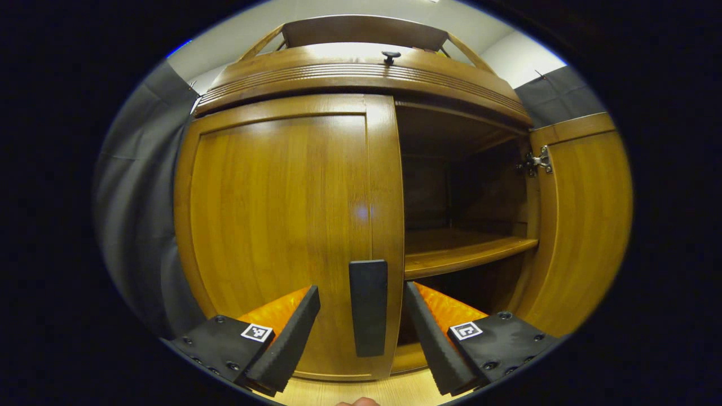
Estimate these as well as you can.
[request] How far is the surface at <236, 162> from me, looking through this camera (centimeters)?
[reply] The depth is 15.3 centimeters.
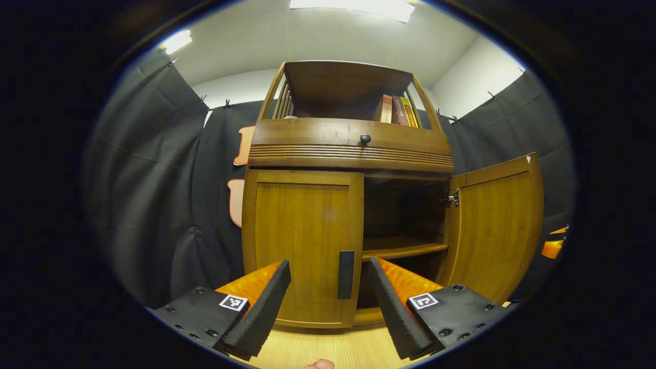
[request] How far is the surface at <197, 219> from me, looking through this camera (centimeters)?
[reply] The depth is 71.9 centimeters.
